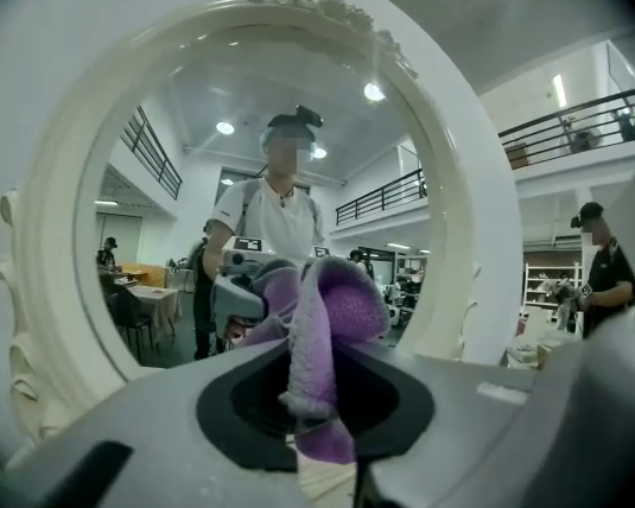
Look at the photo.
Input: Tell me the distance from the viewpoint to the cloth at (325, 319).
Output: 0.09 metres
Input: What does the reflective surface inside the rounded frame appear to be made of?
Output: It appears to be made of mirrored glass.
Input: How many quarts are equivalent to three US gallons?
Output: Three US gallons are equivalent to twelve quarts.
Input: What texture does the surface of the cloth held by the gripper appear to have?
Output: Soft and fuzzy
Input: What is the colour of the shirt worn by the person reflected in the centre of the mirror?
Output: White
